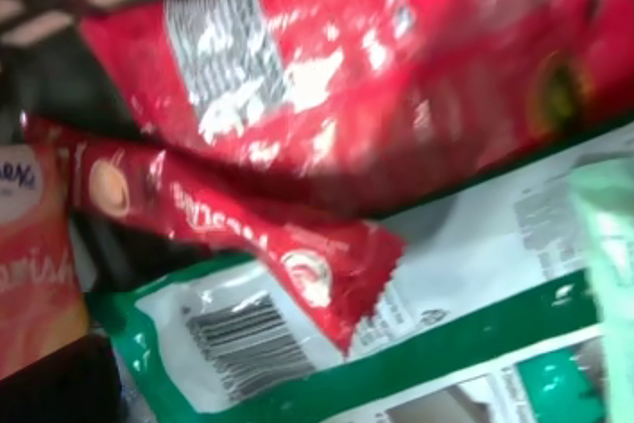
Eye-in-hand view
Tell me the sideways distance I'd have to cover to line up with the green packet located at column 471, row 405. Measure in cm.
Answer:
3.1 cm right
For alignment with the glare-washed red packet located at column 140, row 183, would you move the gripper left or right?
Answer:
left
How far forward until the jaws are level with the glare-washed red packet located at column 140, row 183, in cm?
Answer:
8.6 cm
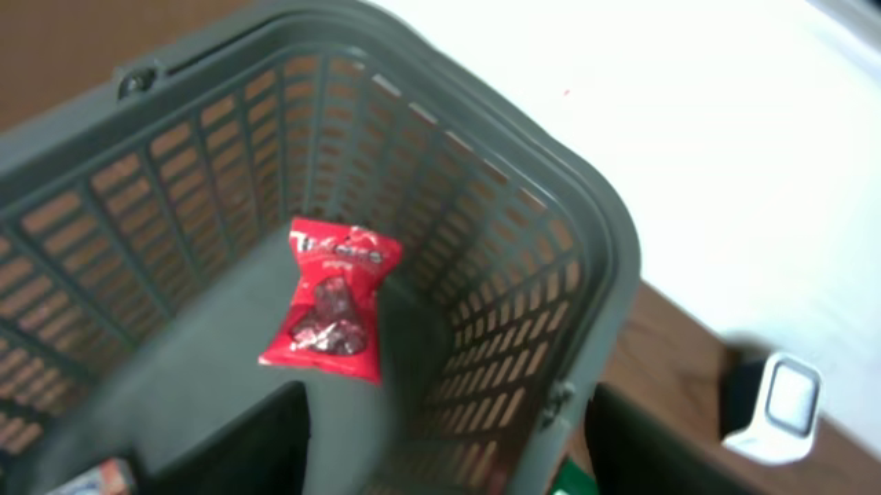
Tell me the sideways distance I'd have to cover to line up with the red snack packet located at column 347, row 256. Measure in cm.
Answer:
9.9 cm left
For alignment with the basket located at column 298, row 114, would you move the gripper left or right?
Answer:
left
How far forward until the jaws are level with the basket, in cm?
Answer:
30.6 cm
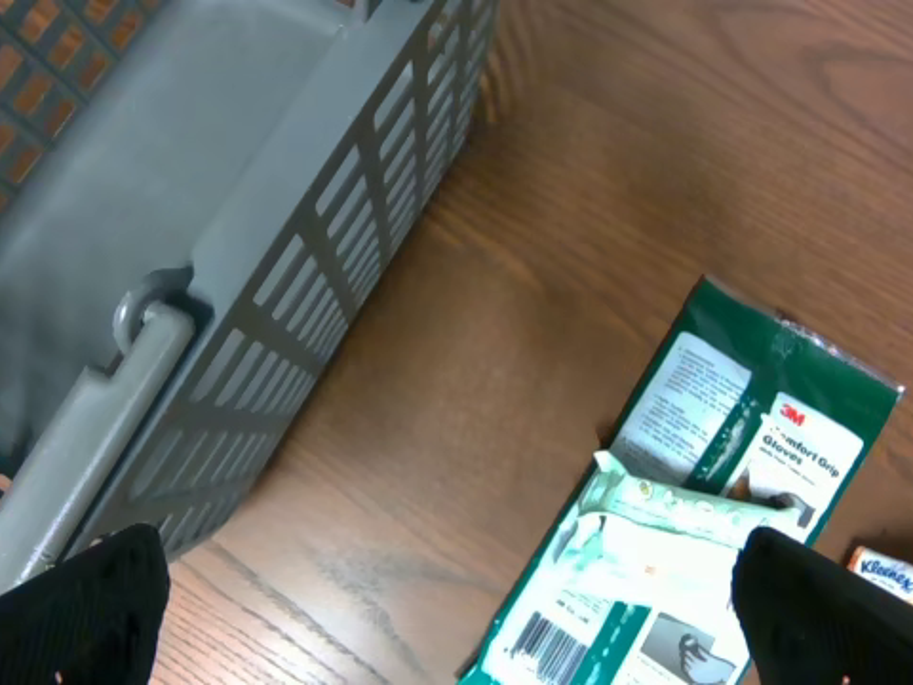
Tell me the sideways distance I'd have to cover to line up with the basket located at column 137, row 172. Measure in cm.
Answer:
20.2 cm left
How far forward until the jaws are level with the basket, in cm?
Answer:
34.1 cm
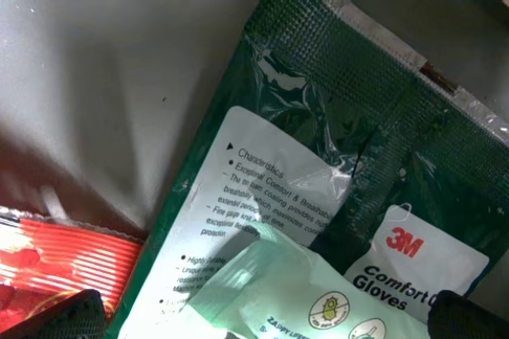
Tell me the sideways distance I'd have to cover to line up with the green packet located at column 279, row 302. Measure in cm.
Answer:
0.5 cm right
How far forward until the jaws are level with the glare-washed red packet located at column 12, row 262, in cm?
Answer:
1.1 cm
